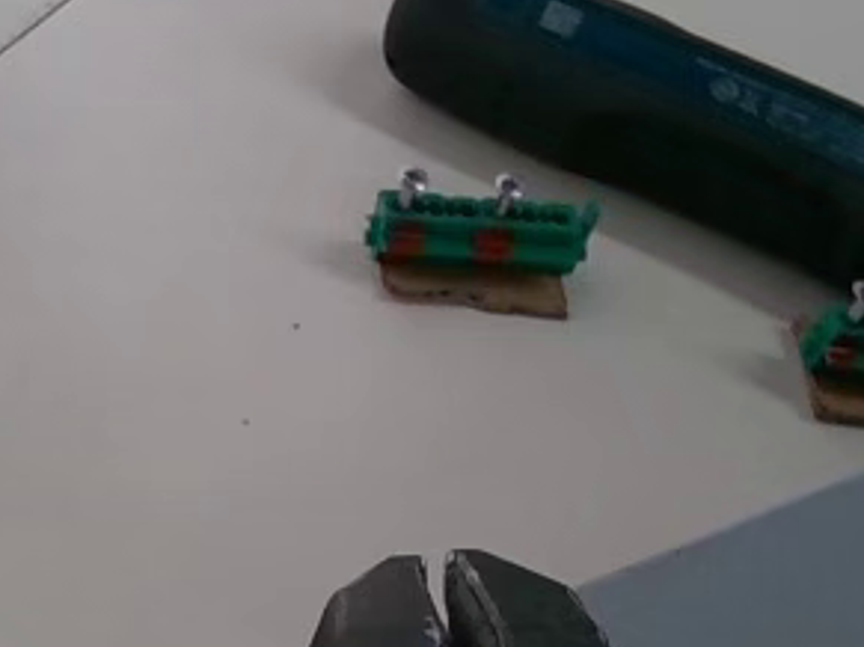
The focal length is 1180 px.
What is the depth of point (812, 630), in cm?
12.5
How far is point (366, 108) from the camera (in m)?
0.272
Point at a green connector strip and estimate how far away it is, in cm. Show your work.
Location: (452, 232)
Opposite edges: (369, 226), (586, 239)
Size in the image = sqrt((586 - 369)^2 + (239 - 226)^2) = 217 px
Real size ≈ 4.4 cm
Depth = focal length * real size / size in the image = 1180 * 4.4 / 217 = 23.9 cm
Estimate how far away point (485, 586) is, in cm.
8.3
